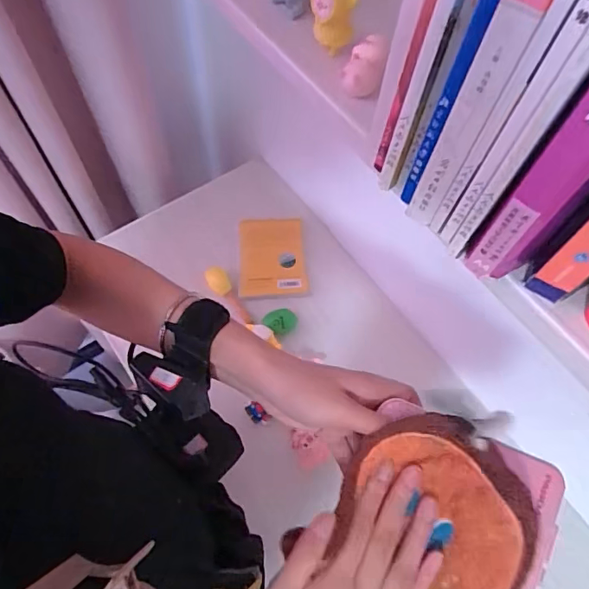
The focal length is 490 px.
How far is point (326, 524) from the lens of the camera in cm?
30.9

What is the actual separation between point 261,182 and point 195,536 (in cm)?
60.3

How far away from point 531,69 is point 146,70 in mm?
719

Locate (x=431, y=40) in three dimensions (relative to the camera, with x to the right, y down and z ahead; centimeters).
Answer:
(5.3, -9.8, 19.1)

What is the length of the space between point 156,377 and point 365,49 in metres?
0.27

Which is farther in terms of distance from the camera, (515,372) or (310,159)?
(310,159)

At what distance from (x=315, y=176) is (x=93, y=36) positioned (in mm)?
381

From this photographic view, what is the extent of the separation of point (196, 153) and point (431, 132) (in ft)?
2.39

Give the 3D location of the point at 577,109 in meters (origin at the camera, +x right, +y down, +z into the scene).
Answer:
(0.091, -0.059, 0.158)

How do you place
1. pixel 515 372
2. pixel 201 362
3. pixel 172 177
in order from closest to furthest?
pixel 201 362, pixel 515 372, pixel 172 177

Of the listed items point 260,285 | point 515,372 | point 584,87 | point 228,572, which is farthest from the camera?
point 260,285

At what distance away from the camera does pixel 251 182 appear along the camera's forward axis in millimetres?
885

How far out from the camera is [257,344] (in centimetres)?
36.9

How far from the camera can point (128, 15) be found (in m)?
0.68

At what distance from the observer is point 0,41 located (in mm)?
629

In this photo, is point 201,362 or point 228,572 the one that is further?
point 228,572

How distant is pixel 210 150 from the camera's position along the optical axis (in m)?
0.88

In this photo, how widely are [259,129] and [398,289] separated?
35.3 centimetres

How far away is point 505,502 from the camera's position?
305 millimetres

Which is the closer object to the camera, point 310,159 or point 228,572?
point 228,572

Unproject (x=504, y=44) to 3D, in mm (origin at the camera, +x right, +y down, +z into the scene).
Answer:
(71, -84, 167)

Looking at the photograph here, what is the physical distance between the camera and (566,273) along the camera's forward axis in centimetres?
22.1

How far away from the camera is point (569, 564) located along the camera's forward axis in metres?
0.62
